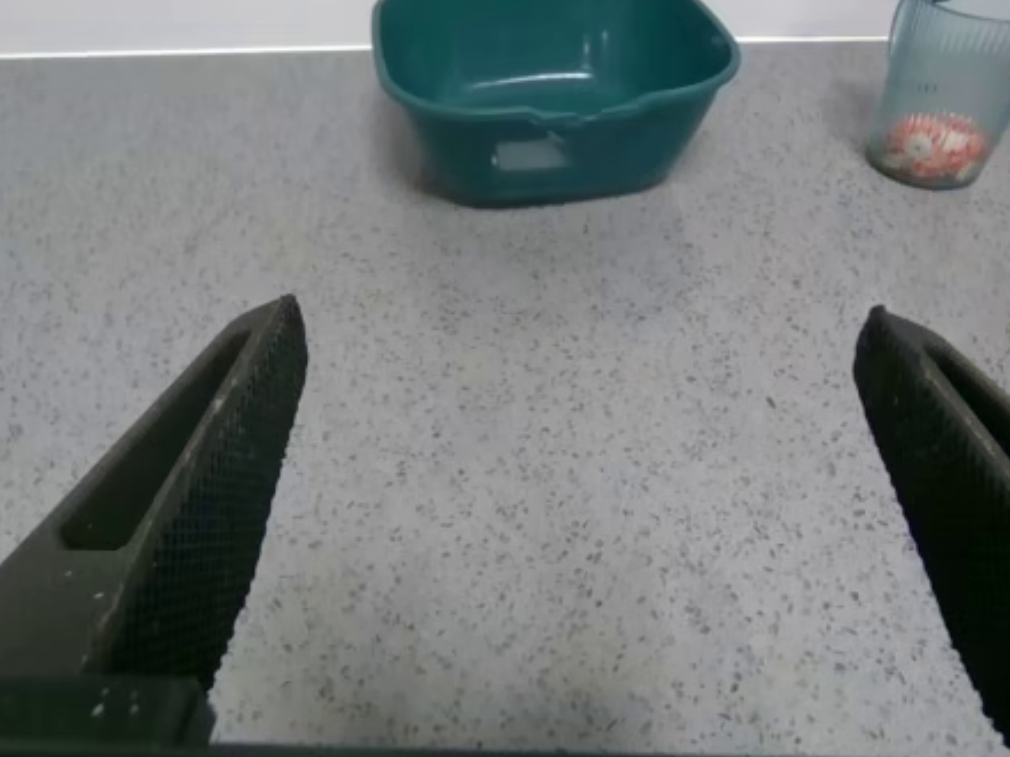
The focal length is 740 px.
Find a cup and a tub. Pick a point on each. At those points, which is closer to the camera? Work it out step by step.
Cup: pixel (965, 74), depth ≈ 40.8 cm
Tub: pixel (552, 74), depth ≈ 55.7 cm
Compare the depths: 40.8 < 55.7
Closer: cup
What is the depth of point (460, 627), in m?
0.271
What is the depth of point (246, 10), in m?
0.600
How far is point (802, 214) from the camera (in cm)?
44.9
